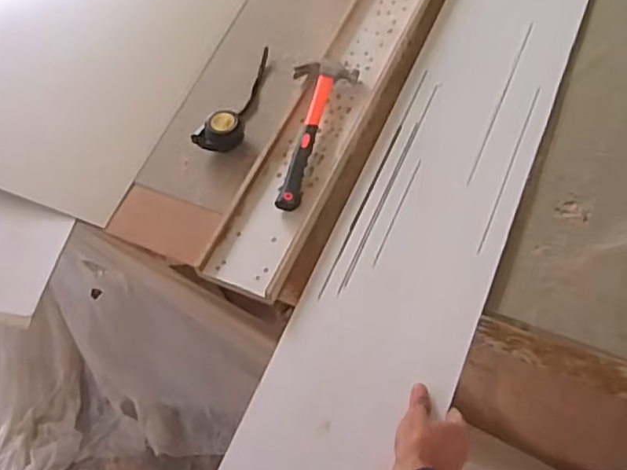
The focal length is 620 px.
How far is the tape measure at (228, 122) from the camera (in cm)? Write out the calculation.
Opposite edges: (269, 48), (191, 141)
True size ≈ 18.8 cm
Size in pixels = √((269 − 191)² + (141 − 48)²) = 121 px
Depth = focal length × true size ÷ size in pixels = 620 × 18.8 ÷ 121 = 96.3 cm
